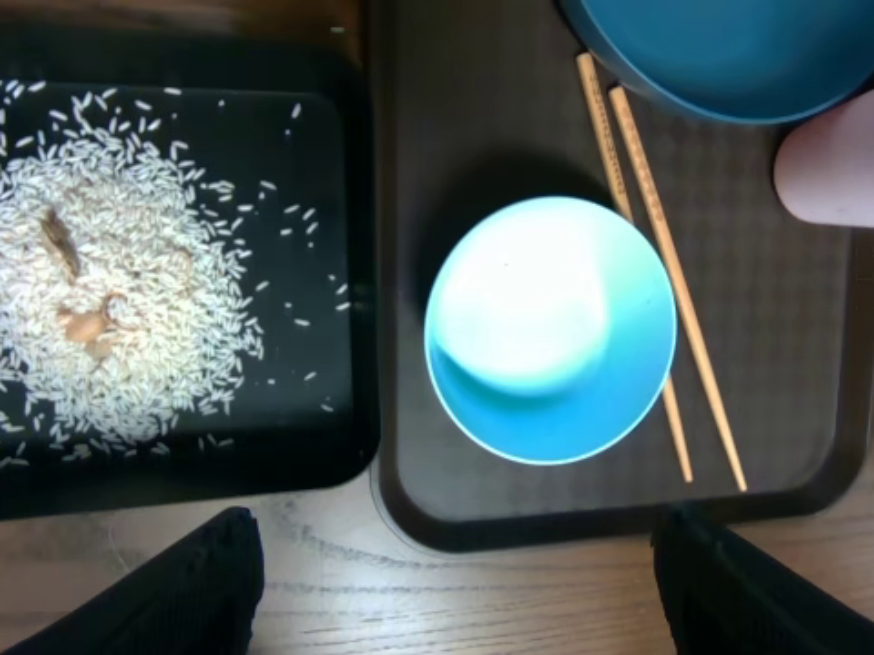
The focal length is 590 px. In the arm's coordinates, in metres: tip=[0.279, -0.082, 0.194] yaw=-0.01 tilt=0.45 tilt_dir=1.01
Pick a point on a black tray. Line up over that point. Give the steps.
Black tray: pixel (306, 446)
Where the gripper would land: (349, 366)
Error right in the picture ≈ -0.021 m
Error up in the picture ≈ -0.039 m
Picture right, in the arm's axes = (cos(yaw), sin(yaw)) = (cos(-0.01), sin(-0.01)) = (1.000, -0.010)
Picture up, in the arm's axes = (-sin(yaw), cos(yaw)) = (0.010, 1.000)
Move = error right · picture right + error up · picture up = -0.021 · (1.000, -0.010) + (-0.039) · (0.010, 1.000) = (-0.021, -0.039) m
New position = tip + move = (0.279, -0.082) + (-0.021, -0.039) = (0.258, -0.121) m
Length of the move = √((-0.021)² + (-0.039)²) = 0.044 m
Lined up to begin with (within 0.02 m)? 0.044 ≥ 0.02, so no
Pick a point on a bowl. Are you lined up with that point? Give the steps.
Bowl: pixel (552, 308)
Where the gripper would land: (349, 366)
Error right in the picture ≈ 0.105 m
Error up in the picture ≈ 0.029 m
Picture right, in the arm's axes = (cos(yaw), sin(yaw)) = (cos(-0.01), sin(-0.01)) = (1.000, -0.010)
Picture up, in the arm's axes = (-sin(yaw), cos(yaw)) = (0.010, 1.000)
Move = error right · picture right + error up · picture up = 0.105 · (1.000, -0.010) + 0.029 · (0.010, 1.000) = (0.105, 0.028) m
New position = tip + move = (0.279, -0.082) + (0.105, 0.028) = (0.384, -0.054) m
Length of the move = √(0.105² + 0.028²) = 0.109 m
Lined up (within 0.02 m)? 0.109 ≥ 0.02, so no
